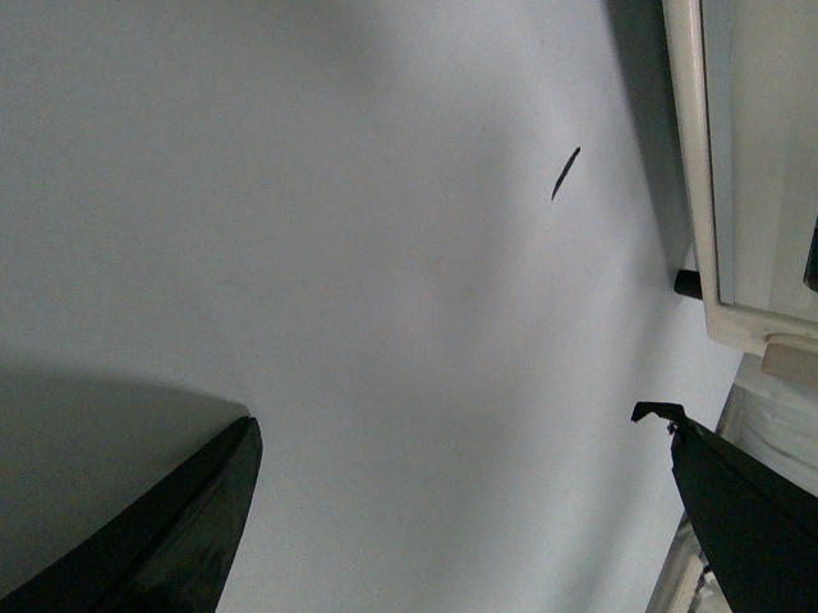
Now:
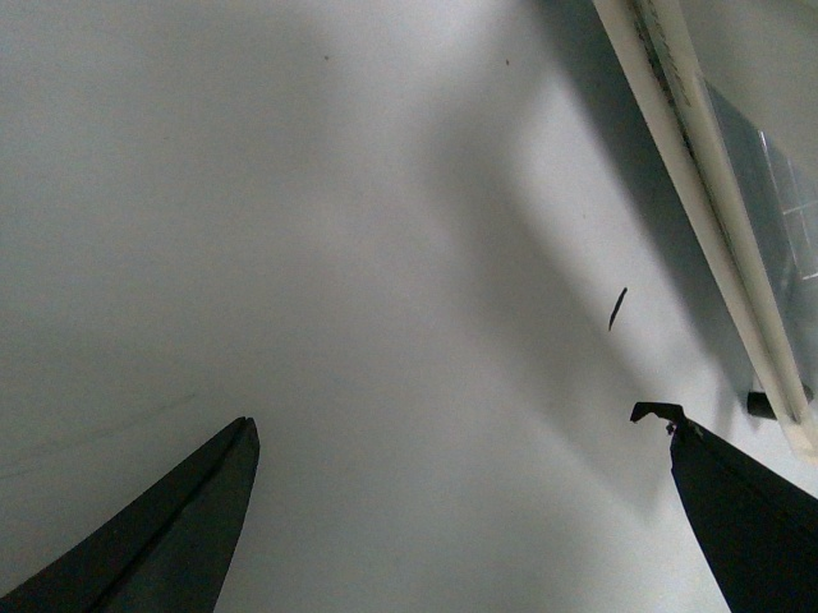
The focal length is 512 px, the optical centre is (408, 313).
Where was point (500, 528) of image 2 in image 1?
[424, 415]
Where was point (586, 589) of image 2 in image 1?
[508, 463]
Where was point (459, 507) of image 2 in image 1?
[376, 398]
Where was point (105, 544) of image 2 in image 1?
on the gripper
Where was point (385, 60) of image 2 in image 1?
out of view
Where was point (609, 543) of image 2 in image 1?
[537, 419]
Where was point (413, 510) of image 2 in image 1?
[316, 406]
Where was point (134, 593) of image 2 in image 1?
on the gripper
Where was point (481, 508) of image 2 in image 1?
[403, 397]
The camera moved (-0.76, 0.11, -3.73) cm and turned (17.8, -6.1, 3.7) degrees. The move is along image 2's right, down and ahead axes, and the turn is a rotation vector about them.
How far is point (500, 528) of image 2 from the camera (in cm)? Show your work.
Match in image 1: (424, 415)
Lens distortion: small
Without the rotation = (424, 415) rotated by (-17.8, 6.1, -3.7) degrees = (498, 596)
Disparity in y = 596 - 528 = 68 px
Pixels from centre = 596 - 313 = 283 px
Depth = (focal length × move down - pixels from centre × move ahead) / disparity = (512 × 0.11 - 283 × (-3.73)) / 68 = (56.32 - (-1055.59)) / 68 = 1111.91 / 68 = 16.4 cm
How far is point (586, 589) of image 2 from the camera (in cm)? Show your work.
Match in image 1: (508, 463)
Lens distortion: small
Without the rotation = (508, 463) rotated by (-17.8, 6.1, -3.7) degrees = (605, 658)
Disparity in y = 658 - 589 = 69 px
Pixels from centre = 658 - 313 = 345 px
Depth = (focal length × move down - pixels from centre × move ahead) / disparity = (512 × 0.11 - 345 × (-3.73)) / 69 = (56.32 - (-1286.85)) / 69 = 1343.17 / 69 = 19.5 cm
